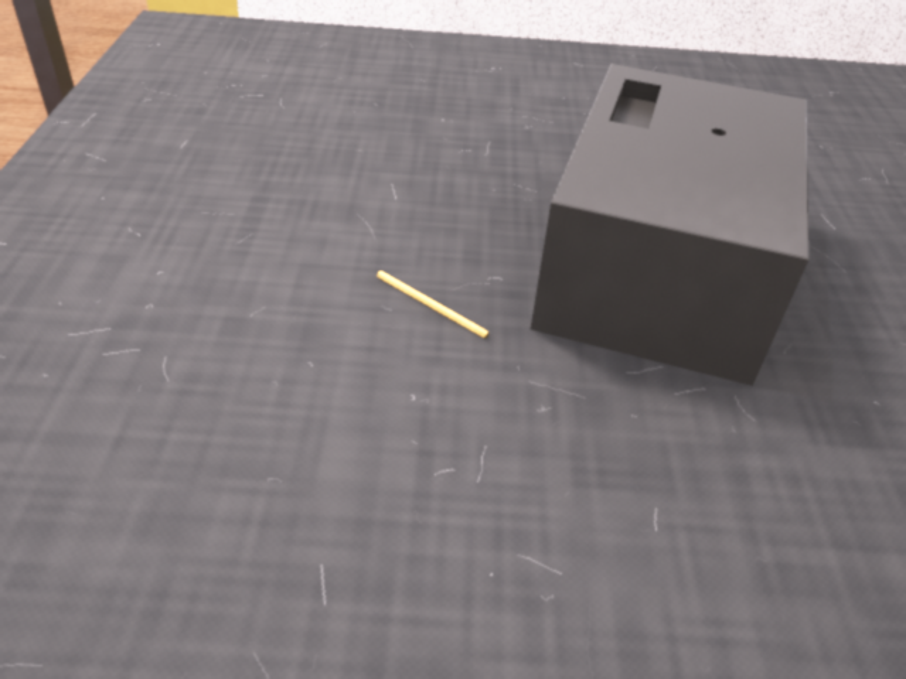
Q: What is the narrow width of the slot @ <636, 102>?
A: approximately 1.6cm
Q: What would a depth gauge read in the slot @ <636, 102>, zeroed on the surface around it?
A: approximately 0.8cm
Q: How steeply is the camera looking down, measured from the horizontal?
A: approximately 43°
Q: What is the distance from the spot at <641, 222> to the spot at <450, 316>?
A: approximately 8.5cm
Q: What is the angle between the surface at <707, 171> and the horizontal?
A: approximately 0°
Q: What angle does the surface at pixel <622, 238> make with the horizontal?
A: approximately 90°
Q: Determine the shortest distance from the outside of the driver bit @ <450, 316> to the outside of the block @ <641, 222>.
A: approximately 1.7cm
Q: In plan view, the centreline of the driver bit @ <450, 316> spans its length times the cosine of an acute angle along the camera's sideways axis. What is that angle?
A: approximately 39°
